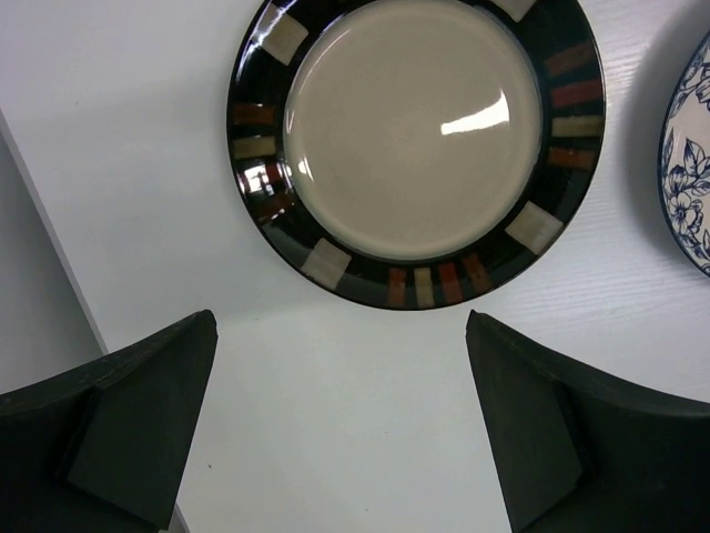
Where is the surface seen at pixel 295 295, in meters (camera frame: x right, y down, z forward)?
(-0.047, 0.021, 0.319)

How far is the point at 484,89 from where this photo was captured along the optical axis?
0.27m

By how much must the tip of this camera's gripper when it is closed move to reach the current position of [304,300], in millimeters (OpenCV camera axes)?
(-33, 6, 171)

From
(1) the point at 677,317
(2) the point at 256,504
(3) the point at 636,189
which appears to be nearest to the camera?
(3) the point at 636,189

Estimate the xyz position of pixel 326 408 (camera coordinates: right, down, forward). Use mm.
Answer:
(-26, 114, 351)

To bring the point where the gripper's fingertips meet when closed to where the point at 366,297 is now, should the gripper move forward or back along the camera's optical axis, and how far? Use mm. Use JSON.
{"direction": "forward", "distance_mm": 147}

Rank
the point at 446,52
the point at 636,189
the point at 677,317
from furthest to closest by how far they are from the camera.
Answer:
the point at 677,317 > the point at 636,189 > the point at 446,52

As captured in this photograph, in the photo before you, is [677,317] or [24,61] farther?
[677,317]

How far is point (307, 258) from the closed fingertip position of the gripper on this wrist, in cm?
14.5

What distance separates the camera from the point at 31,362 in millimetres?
344

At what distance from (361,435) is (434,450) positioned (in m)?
0.06

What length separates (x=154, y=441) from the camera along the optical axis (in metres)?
0.10

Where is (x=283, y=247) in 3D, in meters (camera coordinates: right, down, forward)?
(-0.050, -0.013, 0.287)

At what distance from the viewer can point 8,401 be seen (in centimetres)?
7.6

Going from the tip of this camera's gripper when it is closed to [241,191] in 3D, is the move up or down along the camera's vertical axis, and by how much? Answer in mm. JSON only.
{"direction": "up", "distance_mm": 66}

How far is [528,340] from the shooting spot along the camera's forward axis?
0.375ft

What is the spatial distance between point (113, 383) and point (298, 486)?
33.8 centimetres

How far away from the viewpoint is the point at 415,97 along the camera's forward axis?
27.0cm

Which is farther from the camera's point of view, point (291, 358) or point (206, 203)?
point (291, 358)

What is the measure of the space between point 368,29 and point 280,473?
0.35m

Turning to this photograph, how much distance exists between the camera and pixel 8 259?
317 mm

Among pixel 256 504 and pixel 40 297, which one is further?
pixel 256 504

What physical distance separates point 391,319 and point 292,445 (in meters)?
0.14

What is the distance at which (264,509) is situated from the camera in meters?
0.39

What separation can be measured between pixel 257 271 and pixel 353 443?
0.17m

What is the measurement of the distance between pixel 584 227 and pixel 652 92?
9.0 cm

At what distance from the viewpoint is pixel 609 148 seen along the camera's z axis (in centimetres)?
27.7
